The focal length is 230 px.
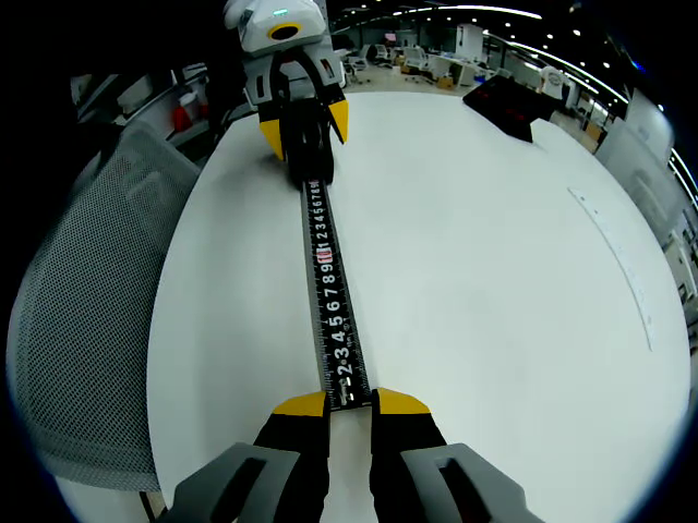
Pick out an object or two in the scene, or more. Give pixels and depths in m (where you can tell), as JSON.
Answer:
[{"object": "case", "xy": [305, 140], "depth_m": 0.195}, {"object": "mesh chair", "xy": [82, 316]}]

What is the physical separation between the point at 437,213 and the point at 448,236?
0.088 feet

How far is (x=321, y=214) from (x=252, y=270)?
0.073 m

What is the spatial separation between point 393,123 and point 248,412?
38.0 centimetres

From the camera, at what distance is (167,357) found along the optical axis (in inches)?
5.18

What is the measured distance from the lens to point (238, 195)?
0.716 feet

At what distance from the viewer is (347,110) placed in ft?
0.628

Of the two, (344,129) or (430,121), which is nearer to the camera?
(344,129)

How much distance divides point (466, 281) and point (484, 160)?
7.35 inches

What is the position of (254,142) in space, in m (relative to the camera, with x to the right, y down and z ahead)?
(-0.162, -0.222, 0.313)

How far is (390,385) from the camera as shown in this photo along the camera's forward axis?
122mm

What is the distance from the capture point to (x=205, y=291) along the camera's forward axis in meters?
0.161

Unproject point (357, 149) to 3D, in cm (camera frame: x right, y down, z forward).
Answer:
(0.6, -14.9, 24.4)

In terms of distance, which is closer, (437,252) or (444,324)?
(444,324)

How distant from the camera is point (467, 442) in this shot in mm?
99

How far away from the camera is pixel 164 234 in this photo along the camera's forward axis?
0.753ft

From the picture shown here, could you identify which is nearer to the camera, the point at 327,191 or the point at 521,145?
the point at 327,191

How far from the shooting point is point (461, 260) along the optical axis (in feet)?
0.528
